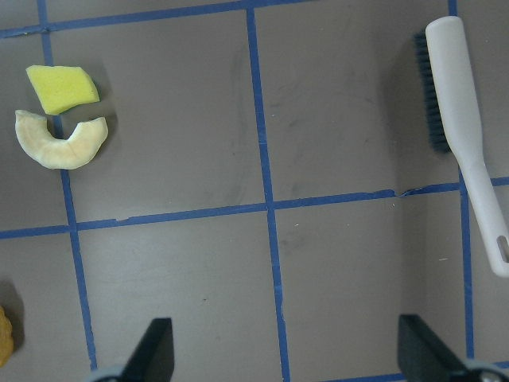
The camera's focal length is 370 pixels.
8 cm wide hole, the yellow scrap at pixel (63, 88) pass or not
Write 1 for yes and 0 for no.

1

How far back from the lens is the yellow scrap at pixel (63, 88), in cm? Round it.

around 42 cm

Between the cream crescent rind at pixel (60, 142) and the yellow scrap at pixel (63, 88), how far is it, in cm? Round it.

around 6 cm

